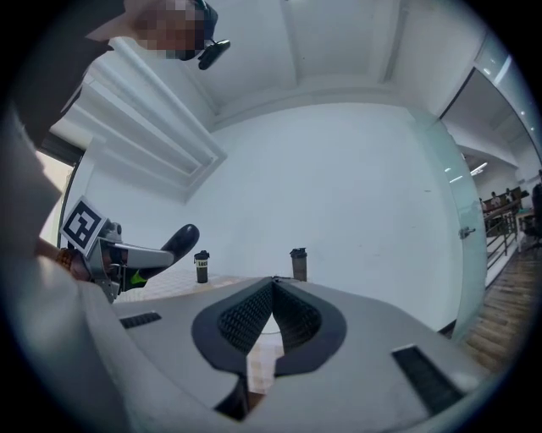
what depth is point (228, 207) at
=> Roughly 108.8 centimeters
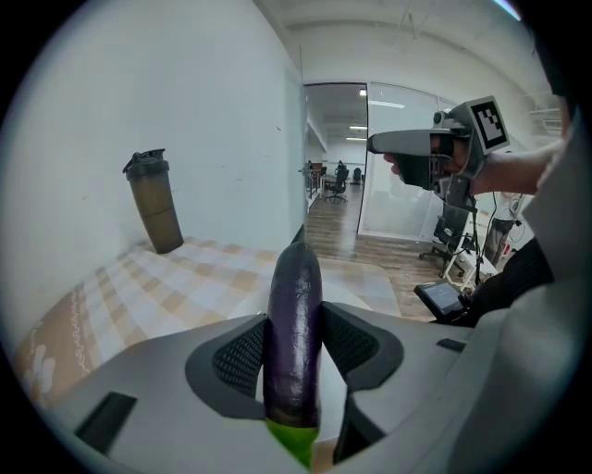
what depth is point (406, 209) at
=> Roughly 183.2 centimeters
